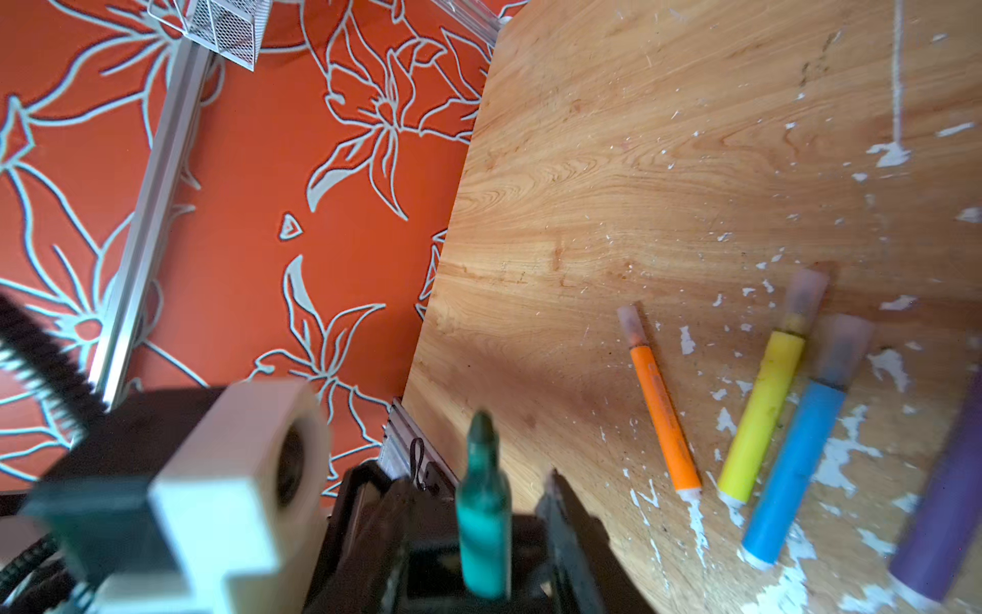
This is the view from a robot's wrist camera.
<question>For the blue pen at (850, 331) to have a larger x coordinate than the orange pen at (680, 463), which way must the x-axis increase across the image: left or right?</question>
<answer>Right</answer>
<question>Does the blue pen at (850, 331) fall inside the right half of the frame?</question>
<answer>Yes</answer>
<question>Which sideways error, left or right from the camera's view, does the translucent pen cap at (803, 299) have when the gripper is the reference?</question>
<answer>Right</answer>
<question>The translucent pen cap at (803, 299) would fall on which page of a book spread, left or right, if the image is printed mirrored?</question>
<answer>Left</answer>
